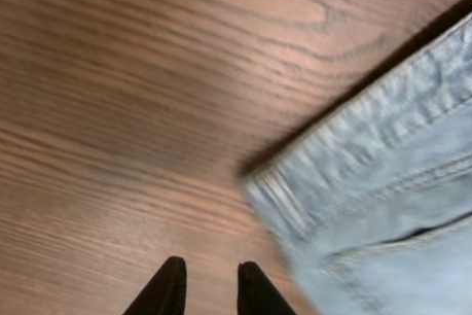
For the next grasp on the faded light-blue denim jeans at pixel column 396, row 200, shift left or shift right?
Right.

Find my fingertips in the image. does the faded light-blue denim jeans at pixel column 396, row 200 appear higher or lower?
In the image, the faded light-blue denim jeans at pixel column 396, row 200 appears higher than the fingertips.

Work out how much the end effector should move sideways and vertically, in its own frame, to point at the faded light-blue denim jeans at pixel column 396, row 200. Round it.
Move 13 centimeters right and 6 centimeters down.

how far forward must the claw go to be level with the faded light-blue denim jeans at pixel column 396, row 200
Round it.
That'd be 12 centimeters.

